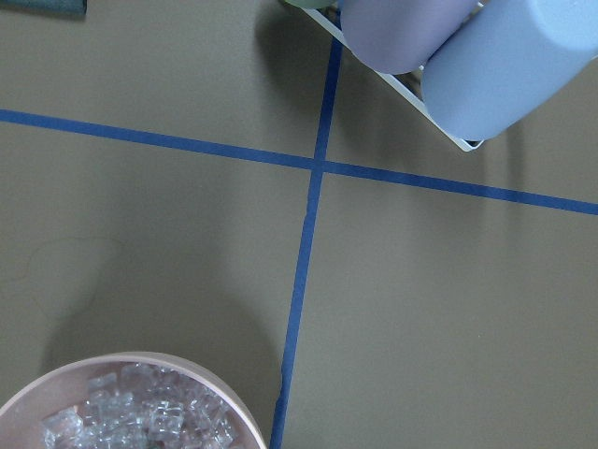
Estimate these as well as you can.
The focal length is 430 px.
Distance of the spot at column 511, row 176 from the lens in m? -> 0.39 meters
Checking: how far is the spot at column 511, row 176 from the spot at column 51, row 181 in m? -> 0.40 meters
distance camera the spot at column 249, row 74
Answer in m. -> 0.38 meters
How far would I have to move to get from the spot at column 319, row 182 to the spot at column 406, row 95 in a straight line in m? -> 0.11 meters
